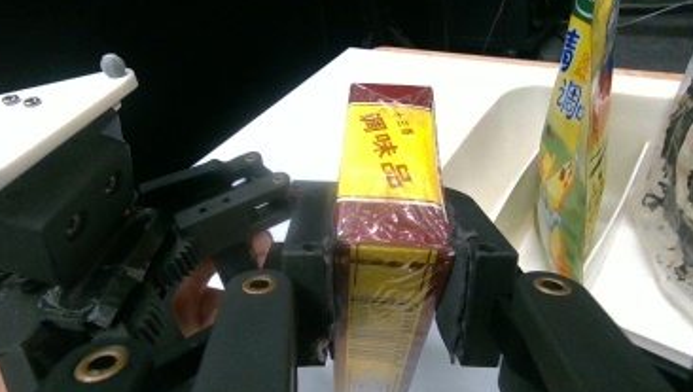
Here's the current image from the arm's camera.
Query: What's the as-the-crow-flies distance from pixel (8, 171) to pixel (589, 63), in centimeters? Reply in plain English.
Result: Measured point to point, pixel (8, 171) and pixel (589, 63) are 22.4 cm apart.
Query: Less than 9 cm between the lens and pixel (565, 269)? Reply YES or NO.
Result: NO.
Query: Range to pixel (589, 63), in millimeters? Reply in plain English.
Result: Pixel (589, 63) appears at a camera distance of 190 mm.
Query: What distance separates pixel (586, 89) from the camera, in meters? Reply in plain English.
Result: Pixel (586, 89) lies at roughly 0.197 m from the camera.
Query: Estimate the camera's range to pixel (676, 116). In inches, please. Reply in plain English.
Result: Pixel (676, 116) appears at a camera distance of 9.4 in.
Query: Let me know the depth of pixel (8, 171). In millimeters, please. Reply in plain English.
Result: Pixel (8, 171) has a depth from the camera of 106 mm.
